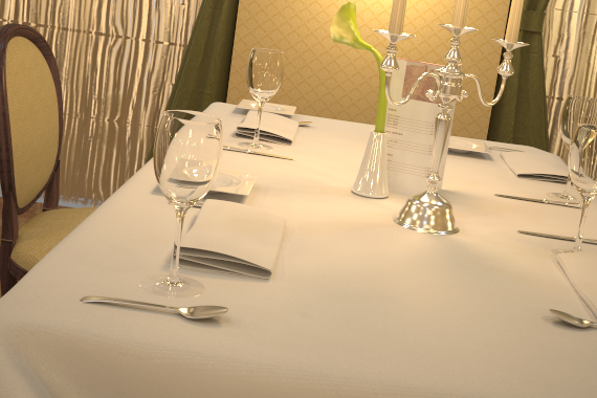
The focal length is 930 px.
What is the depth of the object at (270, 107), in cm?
265.2
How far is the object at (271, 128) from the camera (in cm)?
238.4
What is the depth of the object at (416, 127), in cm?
190.8
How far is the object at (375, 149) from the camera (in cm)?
185.9
